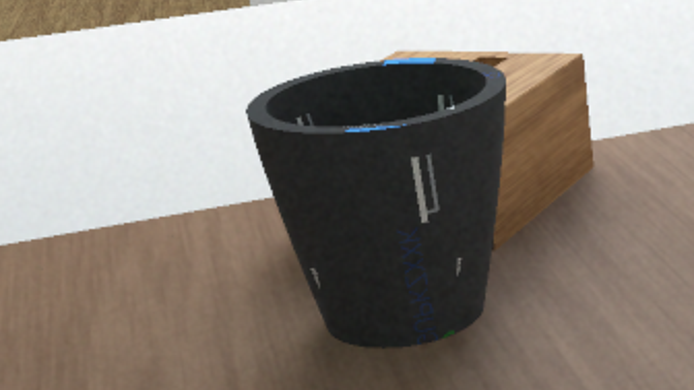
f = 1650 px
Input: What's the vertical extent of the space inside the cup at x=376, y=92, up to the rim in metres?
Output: ~0.06 m
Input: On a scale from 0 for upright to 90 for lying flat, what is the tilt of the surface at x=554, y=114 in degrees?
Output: ~0 deg
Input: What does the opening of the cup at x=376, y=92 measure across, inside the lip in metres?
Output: ~0.06 m
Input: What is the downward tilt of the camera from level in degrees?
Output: ~18 deg
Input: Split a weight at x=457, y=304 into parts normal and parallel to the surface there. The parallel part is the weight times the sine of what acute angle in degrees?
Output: ~76 deg
